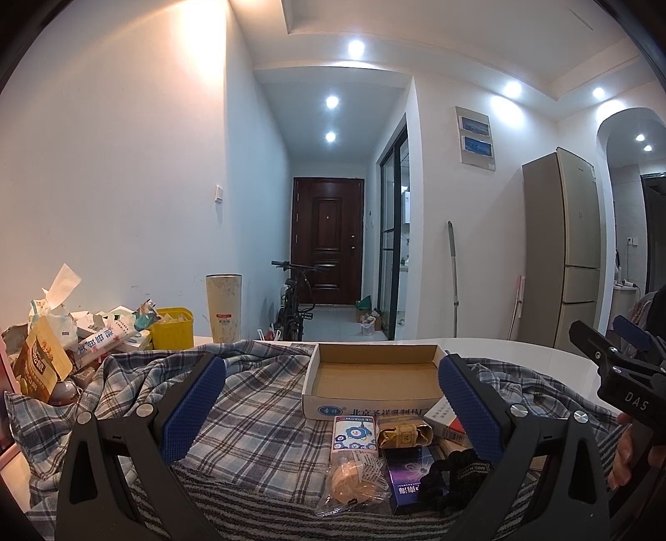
> What's the z-distance of the empty cardboard box at (x=375, y=375) from the camera?
a: 266 millimeters b: 432 millimeters
b: 432 millimeters
> Estimate the true distance between the spot at pixel (x=354, y=300) and the spot at pixel (x=262, y=361).
a: 4010 millimeters b: 7134 millimeters
a: 4010 millimeters
> I wonder if the purple box at (x=406, y=479) is further away from the camera than the white cartoon-printed pack at (x=355, y=433).
a: No b: Yes
a: No
> Am I right that the spot at pixel (x=113, y=266) is closer to the camera than the spot at pixel (x=354, y=300), or not?
a: No b: Yes
b: Yes
> Estimate how far from the lens the plaid cloth at (x=258, y=420) is.
a: 1392 millimeters b: 639 millimeters c: 293 millimeters
c: 293 millimeters
